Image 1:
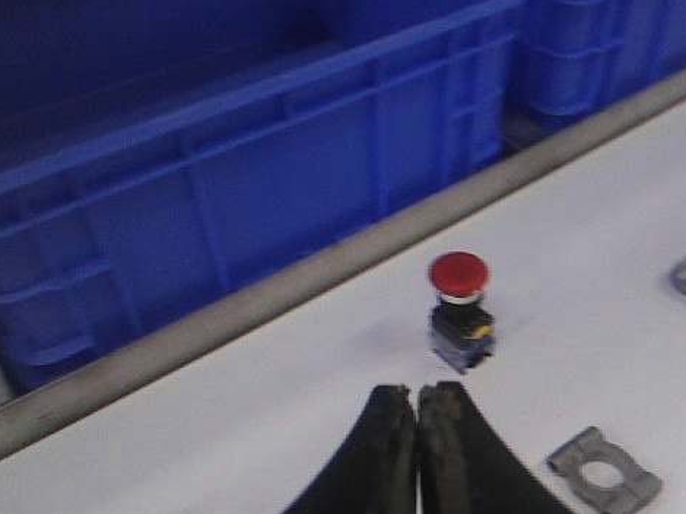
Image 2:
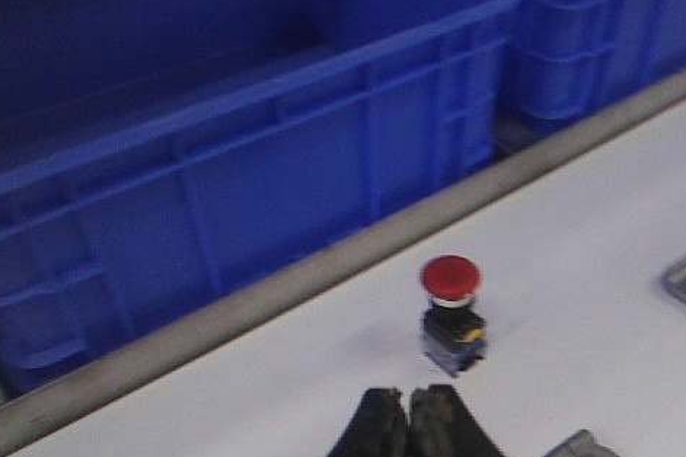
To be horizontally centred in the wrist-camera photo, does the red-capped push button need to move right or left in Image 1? Left
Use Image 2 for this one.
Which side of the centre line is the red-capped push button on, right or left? Right
